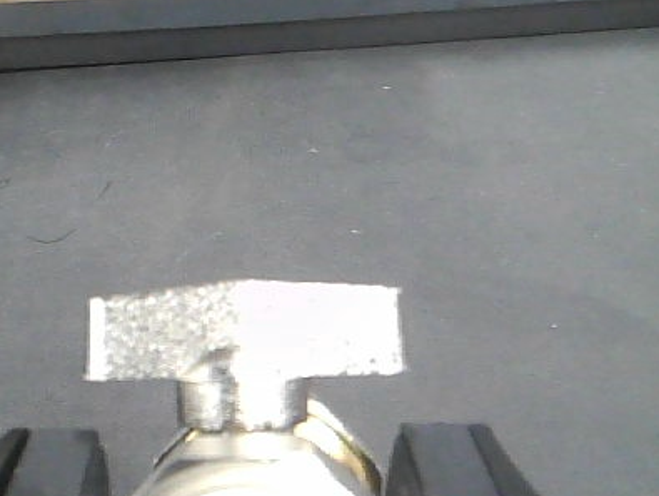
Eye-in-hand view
Q1. The conveyor at pixel 521,214 is how far from the camera?
A1. 73.5 cm

Q2. How far is pixel 533,399 from me, looking through this camera?
A2. 59.2 cm

Q3. Which is further off, pixel 324,154 or pixel 402,443?
A3. Pixel 324,154

Q4. Which one is more in the foreground, pixel 459,478 or pixel 110,224?
A4. Pixel 459,478

Q5. In this image, is pixel 576,430 over 90 cm away from the camera? Answer yes or no.
A5. No

Q6. Distance of pixel 576,430 relative to the conveyor at pixel 521,214?
A6. 22.2 cm

Q7. Depth to pixel 222,466, please.
A7. 10.0 cm

Q8. What distance separates pixel 533,399 from pixel 324,154?
A8. 31.3 cm

